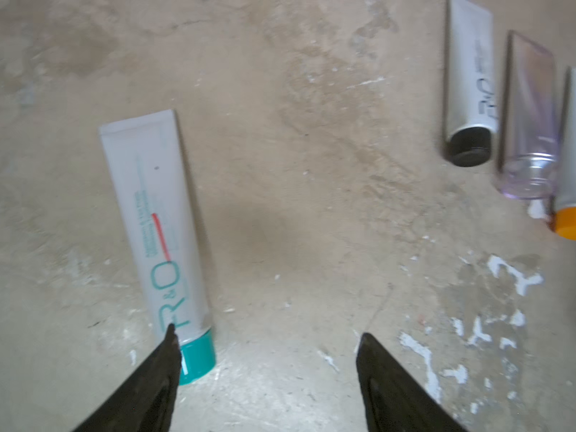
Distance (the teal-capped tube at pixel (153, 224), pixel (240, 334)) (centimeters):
9.1
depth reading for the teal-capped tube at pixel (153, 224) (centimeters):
14.1
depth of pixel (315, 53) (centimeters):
20.1
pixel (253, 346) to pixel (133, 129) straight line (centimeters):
16.3
